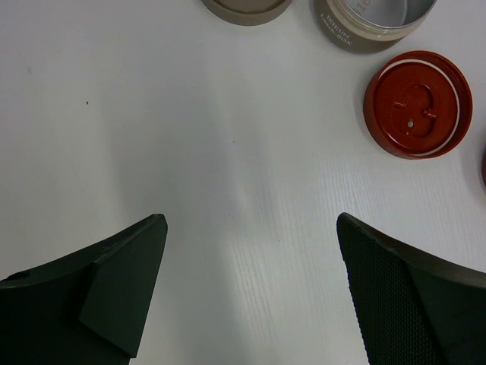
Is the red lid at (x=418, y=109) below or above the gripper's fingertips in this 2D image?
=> In the 2D image, the red lid at (x=418, y=109) is above the gripper's fingertips.
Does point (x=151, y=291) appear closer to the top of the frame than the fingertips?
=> Nope.
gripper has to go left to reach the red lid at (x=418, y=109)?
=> nope
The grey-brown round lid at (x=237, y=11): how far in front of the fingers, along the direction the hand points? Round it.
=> About 25 cm.
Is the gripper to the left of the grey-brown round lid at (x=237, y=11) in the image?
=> nope
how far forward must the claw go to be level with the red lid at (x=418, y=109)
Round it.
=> 19 cm along the approach axis.
